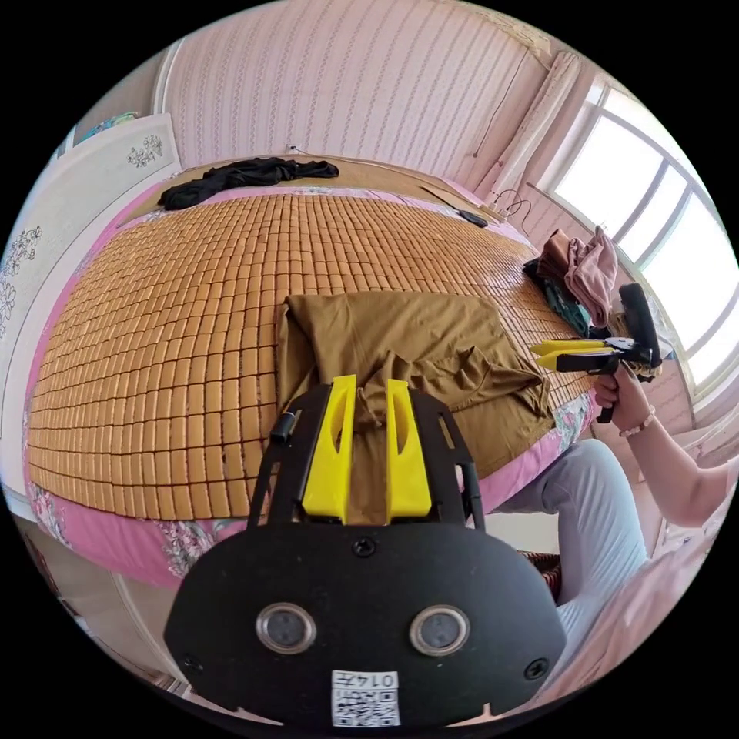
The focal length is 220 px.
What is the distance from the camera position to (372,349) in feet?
1.017

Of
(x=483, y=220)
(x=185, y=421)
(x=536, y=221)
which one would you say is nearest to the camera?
(x=185, y=421)

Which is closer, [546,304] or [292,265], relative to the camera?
[292,265]

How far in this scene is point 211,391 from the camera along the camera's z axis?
24.2 centimetres

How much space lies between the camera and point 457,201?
1022 mm

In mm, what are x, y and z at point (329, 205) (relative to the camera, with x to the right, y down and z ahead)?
(-144, -569, 579)

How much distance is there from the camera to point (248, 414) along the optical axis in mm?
243

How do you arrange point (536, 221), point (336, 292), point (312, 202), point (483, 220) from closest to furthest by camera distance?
point (336, 292), point (312, 202), point (483, 220), point (536, 221)

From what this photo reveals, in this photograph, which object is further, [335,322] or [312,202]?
[312,202]

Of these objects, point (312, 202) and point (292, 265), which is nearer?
point (292, 265)

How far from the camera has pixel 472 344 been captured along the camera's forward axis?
15.22 inches

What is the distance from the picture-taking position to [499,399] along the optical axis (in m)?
0.348

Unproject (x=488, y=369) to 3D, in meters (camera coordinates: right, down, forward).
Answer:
(0.208, -0.012, 0.356)

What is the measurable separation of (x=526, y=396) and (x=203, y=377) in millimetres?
548

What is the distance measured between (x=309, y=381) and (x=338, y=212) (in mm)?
593

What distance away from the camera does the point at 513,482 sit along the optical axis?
0.302 meters

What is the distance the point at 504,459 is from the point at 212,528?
423mm

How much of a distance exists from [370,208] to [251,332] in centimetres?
63.4

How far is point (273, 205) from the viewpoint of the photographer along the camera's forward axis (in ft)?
1.669

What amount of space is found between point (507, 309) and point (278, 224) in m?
0.659

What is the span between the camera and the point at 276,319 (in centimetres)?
31.6

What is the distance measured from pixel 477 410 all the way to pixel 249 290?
0.443 meters

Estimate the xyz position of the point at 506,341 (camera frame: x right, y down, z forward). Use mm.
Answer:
(286, -75, 409)
